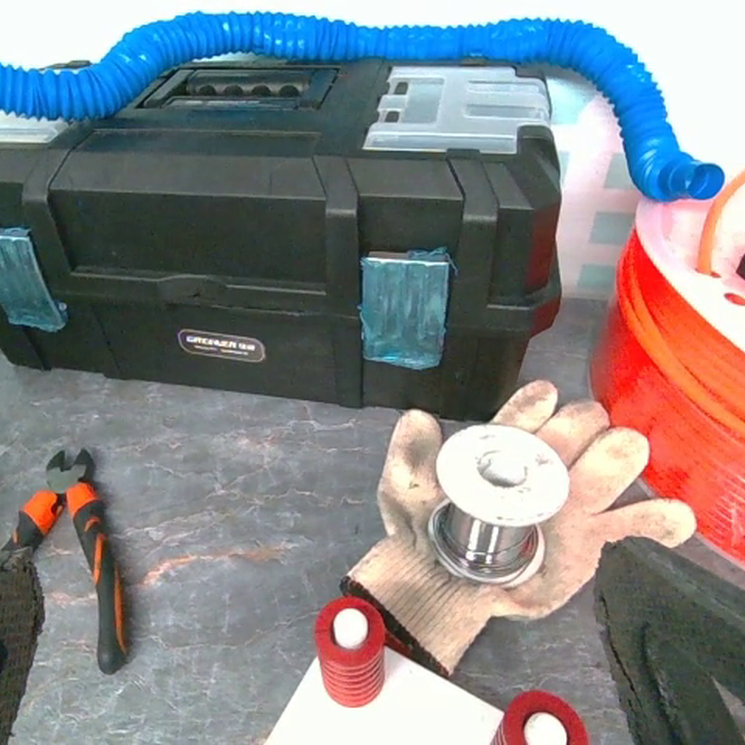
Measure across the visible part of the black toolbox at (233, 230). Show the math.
Actual size ≈ 23.1 cm
Endpoints: (226, 388), (241, 62)
Apparent size = √((241 − 226)² + (388 − 62)²) = 326 px
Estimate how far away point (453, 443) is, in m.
0.32
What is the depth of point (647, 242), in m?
0.33
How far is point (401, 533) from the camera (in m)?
0.33
